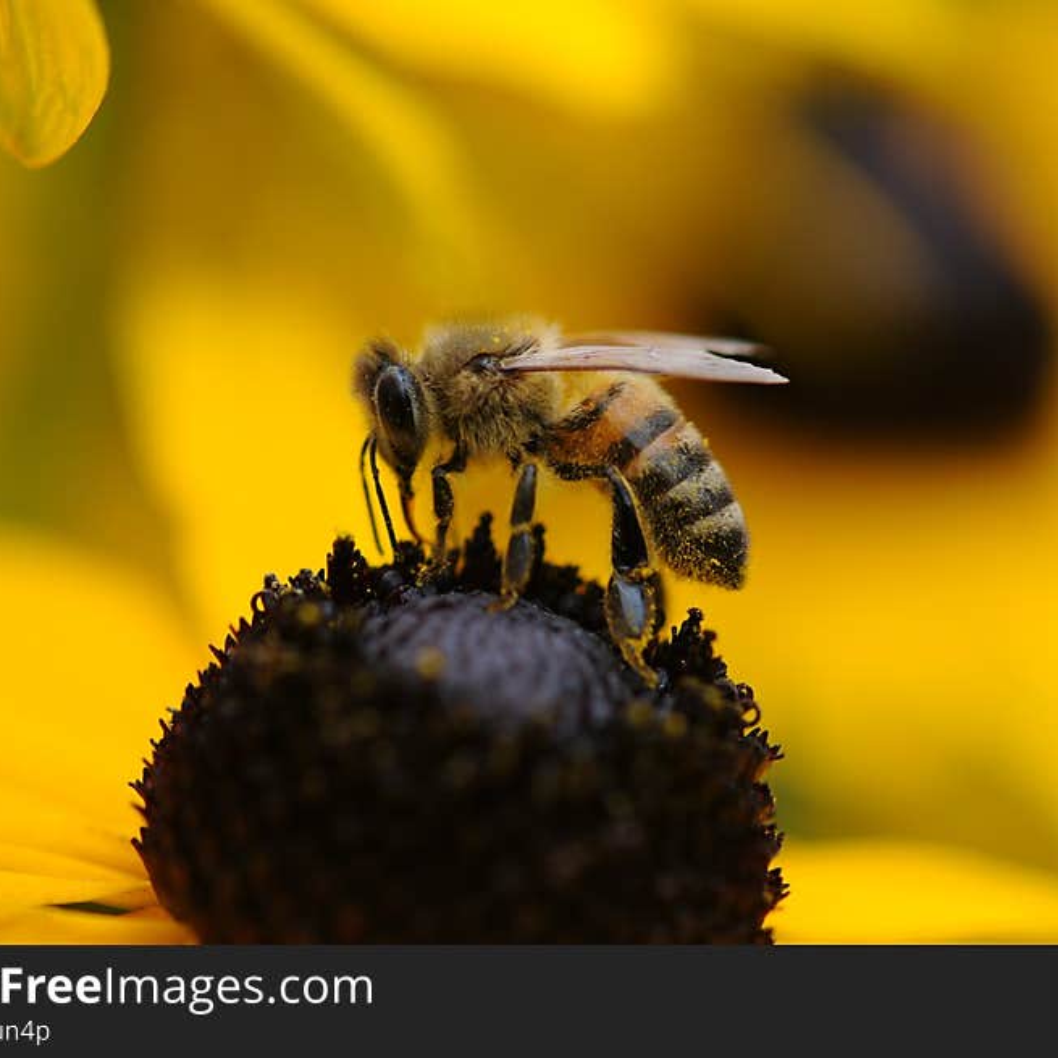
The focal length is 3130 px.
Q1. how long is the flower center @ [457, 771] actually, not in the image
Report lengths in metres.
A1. approx. 0.017 m

